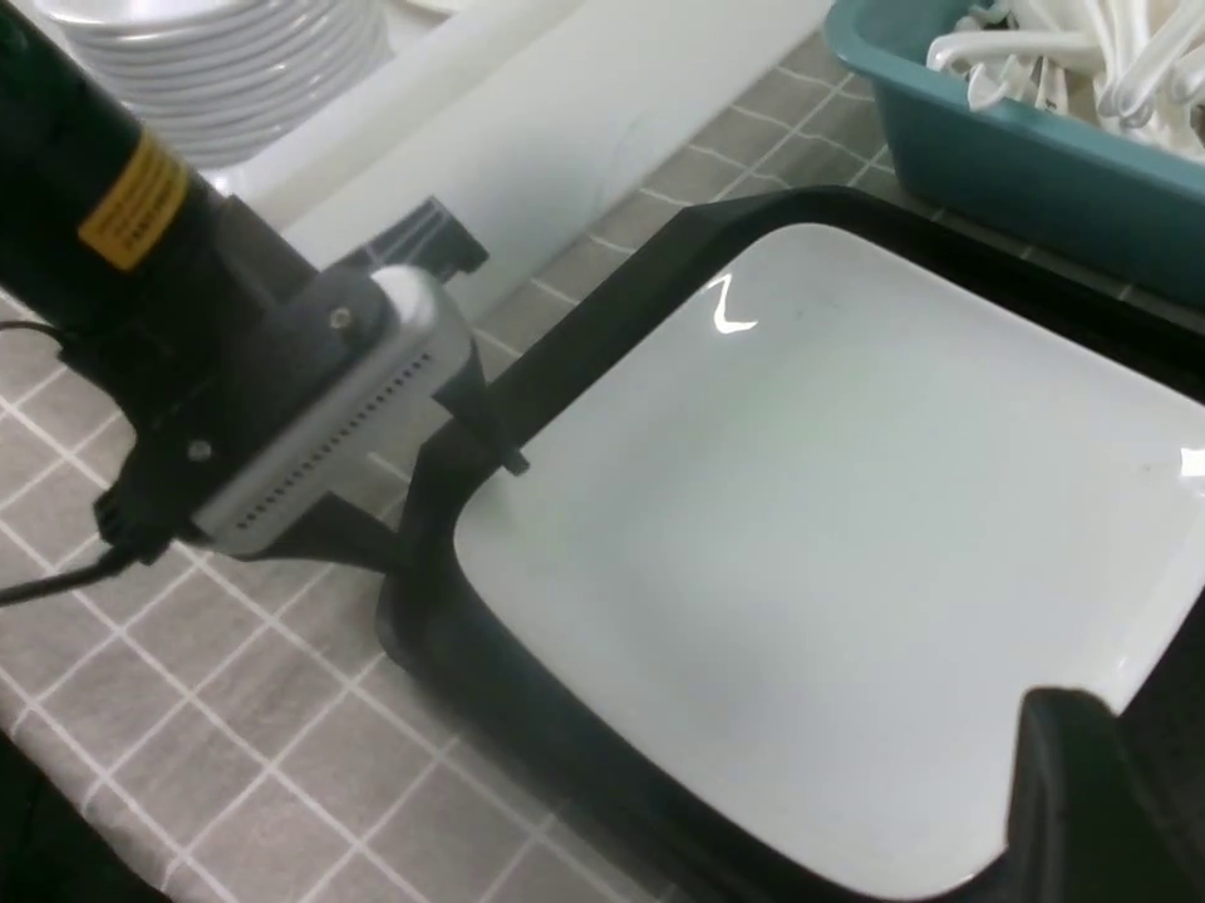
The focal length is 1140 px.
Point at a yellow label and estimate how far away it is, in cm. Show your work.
Position in the image: (132, 202)
Opposite edges: (103, 258), (172, 155)
Apparent size = sqrt((172 - 103)**2 + (258 - 155)**2) = 124 px
Real size ~ 3.2 cm
Distance from the camera = focal length * real size / apparent size = 1140 * 3.2 / 124 = 29.4 cm
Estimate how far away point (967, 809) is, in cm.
37.3
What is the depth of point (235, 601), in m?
0.449
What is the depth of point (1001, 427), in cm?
46.8
